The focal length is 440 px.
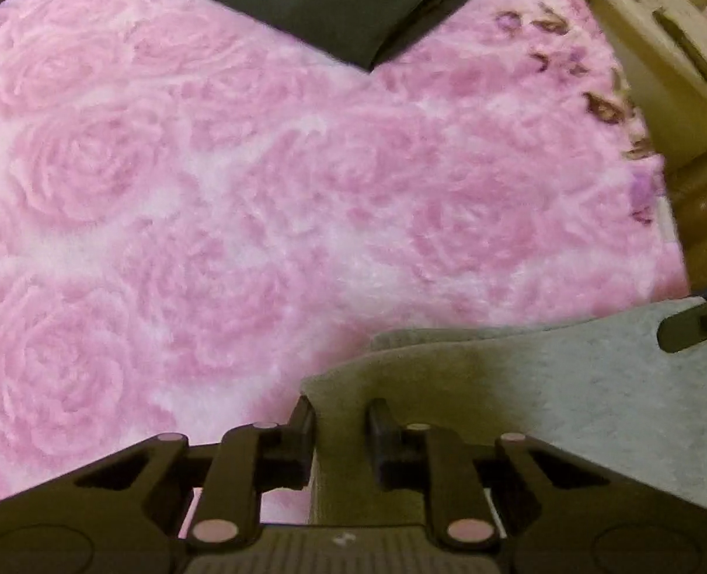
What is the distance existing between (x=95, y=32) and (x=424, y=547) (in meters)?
0.396

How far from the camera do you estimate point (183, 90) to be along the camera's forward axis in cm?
25.7

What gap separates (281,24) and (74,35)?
17.7cm

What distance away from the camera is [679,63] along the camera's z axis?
44.6 cm

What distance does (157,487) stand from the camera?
0.073 m

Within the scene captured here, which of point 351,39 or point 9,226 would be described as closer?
point 9,226

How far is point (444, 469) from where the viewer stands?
3.31 inches

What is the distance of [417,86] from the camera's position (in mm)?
291

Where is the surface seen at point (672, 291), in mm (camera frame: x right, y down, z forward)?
(265, -2, 296)

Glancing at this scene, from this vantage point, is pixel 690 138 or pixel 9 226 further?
pixel 690 138

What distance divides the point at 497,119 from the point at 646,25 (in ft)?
1.395

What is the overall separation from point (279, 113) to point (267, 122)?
0.011m

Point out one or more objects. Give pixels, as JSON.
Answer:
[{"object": "pink rose-patterned blanket", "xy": [180, 211]}, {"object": "grey pants", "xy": [559, 391]}]

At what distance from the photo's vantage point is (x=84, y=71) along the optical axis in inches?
9.93

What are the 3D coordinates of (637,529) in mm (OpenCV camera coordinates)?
(47, 39, 53)

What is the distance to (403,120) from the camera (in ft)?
0.904

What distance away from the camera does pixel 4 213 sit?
20.4 centimetres

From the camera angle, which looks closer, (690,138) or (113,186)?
(113,186)
